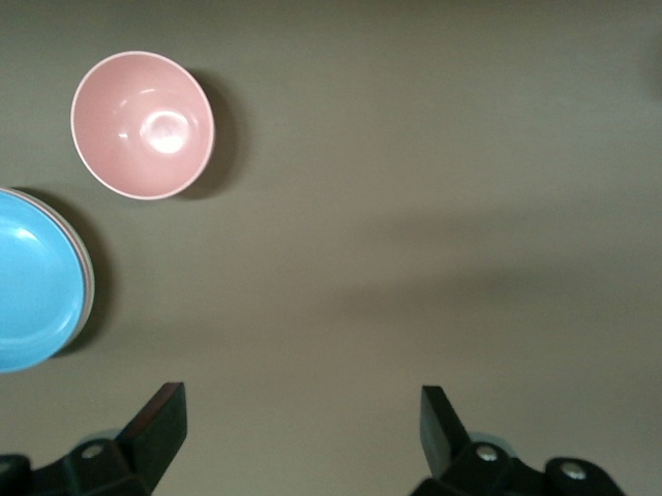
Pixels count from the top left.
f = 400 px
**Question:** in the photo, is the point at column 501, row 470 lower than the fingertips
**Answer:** Yes.

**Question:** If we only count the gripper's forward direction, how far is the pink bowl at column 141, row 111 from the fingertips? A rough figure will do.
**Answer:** Roughly 27 cm.

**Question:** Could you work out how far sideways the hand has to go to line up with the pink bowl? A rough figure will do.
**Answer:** Left 19 cm.

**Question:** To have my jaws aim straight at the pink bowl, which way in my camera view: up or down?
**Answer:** Up.

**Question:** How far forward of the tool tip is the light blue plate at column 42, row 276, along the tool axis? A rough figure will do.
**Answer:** Roughly 29 cm.

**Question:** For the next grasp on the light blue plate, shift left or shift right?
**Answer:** Left.

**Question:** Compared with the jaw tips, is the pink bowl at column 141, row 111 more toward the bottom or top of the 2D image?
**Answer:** Top.

